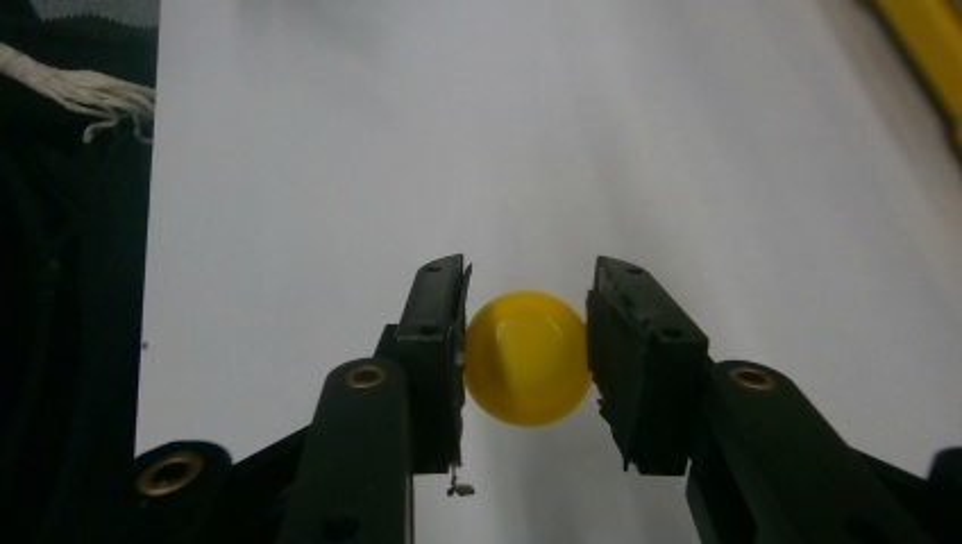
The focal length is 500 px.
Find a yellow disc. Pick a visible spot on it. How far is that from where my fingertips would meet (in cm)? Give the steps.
Where the fingertips would meet: at (519, 300), depth: about 11.2 cm
Yellow disc: at (525, 357), depth: about 8.3 cm
Forward = object depth - fingertip depth = 8.3 - 11.2 = -2.9 cm
Right of the fingertips: about -0.1 cm
Down from the fingertips: about 0.8 cm
Total distance = sqrt(forward^2 + right^2 + down^2) = sqrt((-2.9)^2 + (-0.1)^2 + 0.8^2) = 3.0 cm
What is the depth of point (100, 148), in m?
0.278
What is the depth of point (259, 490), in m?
0.063
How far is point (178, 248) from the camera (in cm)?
19.3
